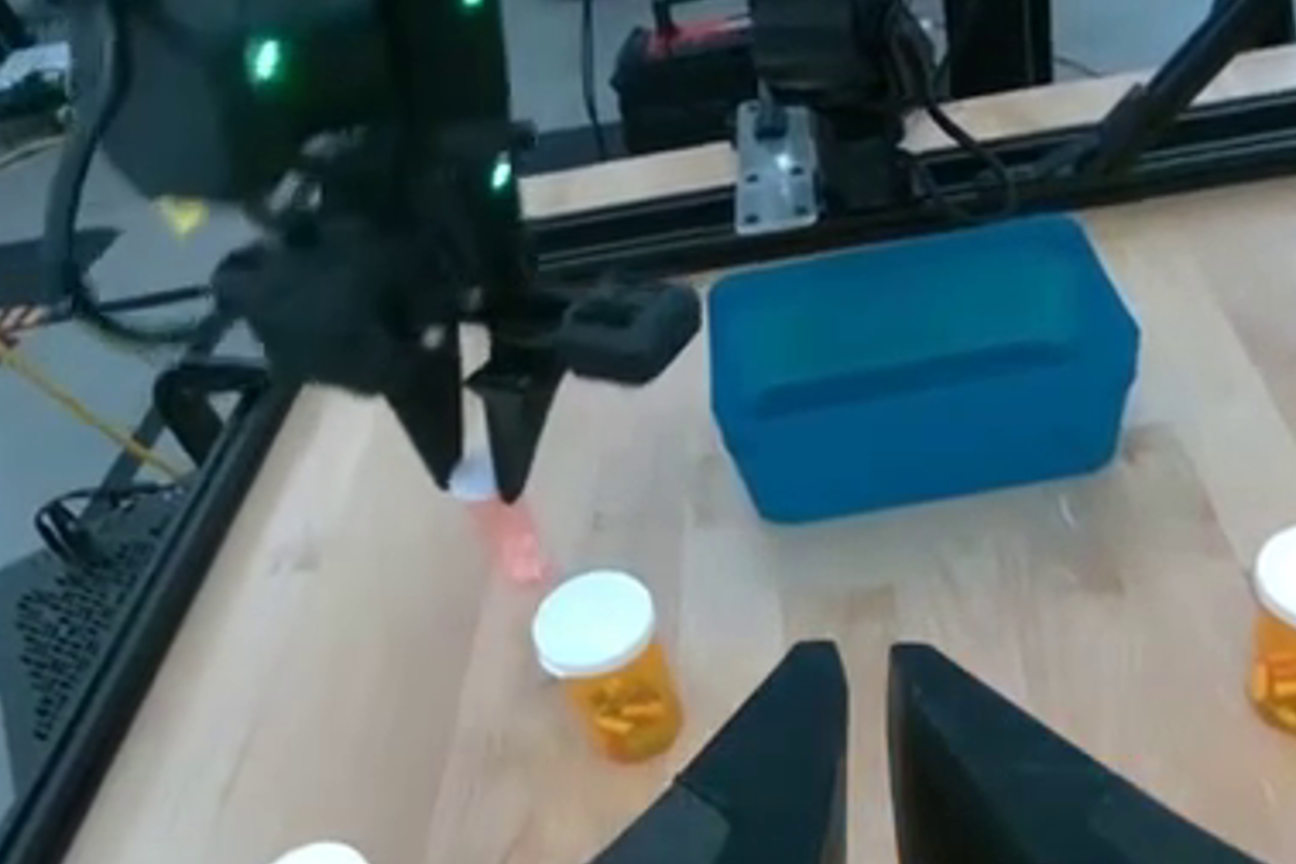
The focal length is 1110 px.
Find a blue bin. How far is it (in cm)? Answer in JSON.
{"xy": [920, 358], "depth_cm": 46.9}
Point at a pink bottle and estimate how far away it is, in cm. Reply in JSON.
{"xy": [502, 516], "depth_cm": 47.9}
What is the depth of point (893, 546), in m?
0.49
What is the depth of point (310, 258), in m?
0.34
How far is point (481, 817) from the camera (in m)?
0.43
